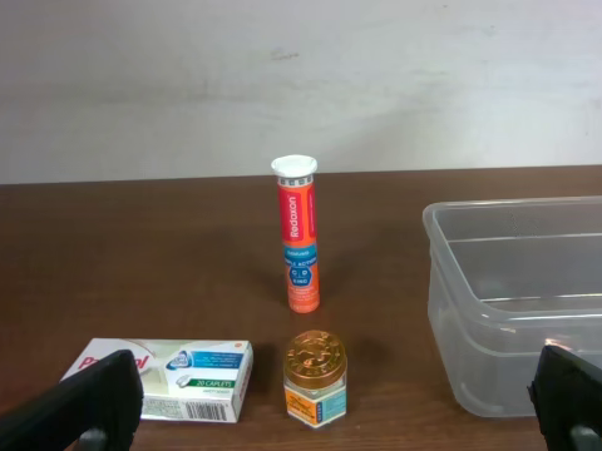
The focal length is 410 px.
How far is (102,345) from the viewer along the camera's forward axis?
30.6 centimetres

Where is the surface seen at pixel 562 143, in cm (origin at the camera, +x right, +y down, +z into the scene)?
(40.1, -12.6, 58.5)

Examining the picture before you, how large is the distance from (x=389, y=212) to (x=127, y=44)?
1.325 ft

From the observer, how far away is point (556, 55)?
52.7 cm

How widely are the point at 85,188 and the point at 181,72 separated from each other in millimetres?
223

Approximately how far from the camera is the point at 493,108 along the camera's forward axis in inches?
22.29

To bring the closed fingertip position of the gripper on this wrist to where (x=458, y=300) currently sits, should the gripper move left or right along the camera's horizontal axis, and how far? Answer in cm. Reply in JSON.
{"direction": "right", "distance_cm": 8.1}

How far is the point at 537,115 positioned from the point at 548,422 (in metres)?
0.603

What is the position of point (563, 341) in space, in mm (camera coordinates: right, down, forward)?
(140, 62, 203)

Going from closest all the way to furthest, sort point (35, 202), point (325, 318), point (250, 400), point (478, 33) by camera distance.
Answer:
point (250, 400), point (325, 318), point (478, 33), point (35, 202)

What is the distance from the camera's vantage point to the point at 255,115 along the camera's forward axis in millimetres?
589

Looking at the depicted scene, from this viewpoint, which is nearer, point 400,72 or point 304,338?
point 304,338

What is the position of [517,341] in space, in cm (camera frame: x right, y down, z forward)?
(11.5, 6.2, 20.6)

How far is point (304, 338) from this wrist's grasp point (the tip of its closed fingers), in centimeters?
17.2

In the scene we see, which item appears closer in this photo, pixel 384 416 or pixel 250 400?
pixel 384 416

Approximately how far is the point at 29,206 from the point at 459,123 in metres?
0.611

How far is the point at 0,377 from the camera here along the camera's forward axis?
322 mm

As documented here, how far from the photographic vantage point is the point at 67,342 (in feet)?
1.146

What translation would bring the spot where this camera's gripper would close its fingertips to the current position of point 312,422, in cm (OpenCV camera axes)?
(-0.1, 9.0, 16.0)

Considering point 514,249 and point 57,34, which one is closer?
point 514,249

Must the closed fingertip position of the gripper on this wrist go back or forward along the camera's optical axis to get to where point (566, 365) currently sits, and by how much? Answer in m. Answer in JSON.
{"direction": "back", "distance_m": 0.017}

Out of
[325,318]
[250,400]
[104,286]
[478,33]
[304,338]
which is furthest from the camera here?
[478,33]

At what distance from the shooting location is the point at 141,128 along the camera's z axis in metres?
0.605

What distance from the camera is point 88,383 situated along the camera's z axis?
8.1cm

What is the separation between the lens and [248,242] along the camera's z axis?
0.467 m

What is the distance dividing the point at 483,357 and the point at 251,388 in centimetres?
16.0

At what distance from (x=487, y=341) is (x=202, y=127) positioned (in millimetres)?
500
